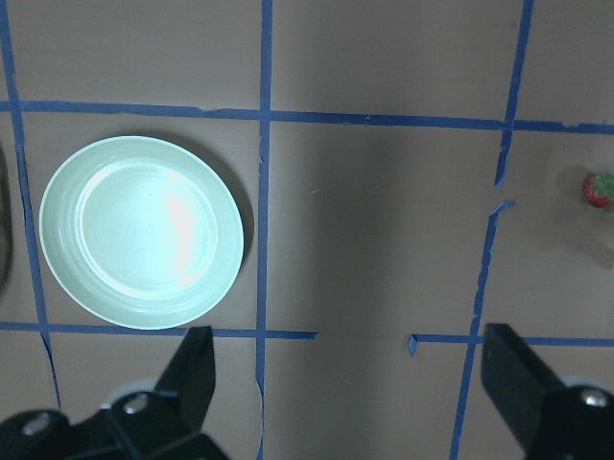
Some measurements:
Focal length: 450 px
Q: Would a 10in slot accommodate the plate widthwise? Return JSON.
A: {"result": true}
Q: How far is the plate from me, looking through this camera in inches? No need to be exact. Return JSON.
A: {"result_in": 18}
